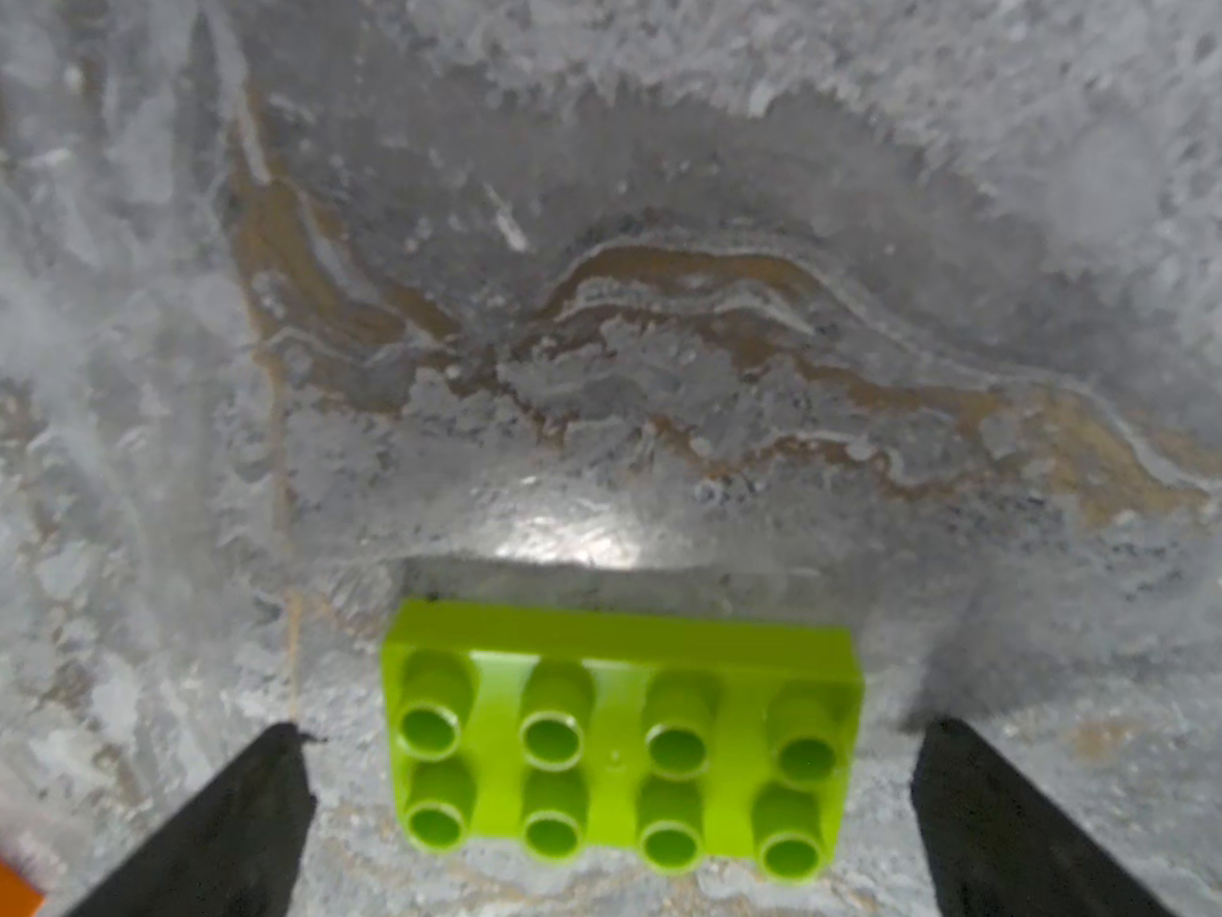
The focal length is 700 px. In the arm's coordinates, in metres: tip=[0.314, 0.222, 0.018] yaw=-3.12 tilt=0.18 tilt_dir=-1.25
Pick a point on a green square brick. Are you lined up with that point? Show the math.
Green square brick: pixel (662, 737)
Spot straight below the gripper: (625, 765)
Error right in the image ~ 0.005 m
Error up in the image ~ 0.007 m
Image right, in the arm's axes = (cos(yaw), sin(yaw)) = (cos(-3.12), sin(-3.12)) = (-1.000, -0.022)
Image up, in the arm's axes = (-sin(yaw), cos(yaw)) = (0.022, -1.000)
Move = error right * image right + error up * image up = 0.005 * (-1.000, -0.022) + 0.007 * (0.022, -1.000) = (-0.005, -0.007) m
Target = tip + move = (0.314, 0.222) + (-0.005, -0.007) = (0.309, 0.215) m
Distance to move = sqrt((-0.005)**2 + (-0.007)**2) = 0.009 m
Lined up (within 0.02 m)? 0.009 < 0.02, so yes
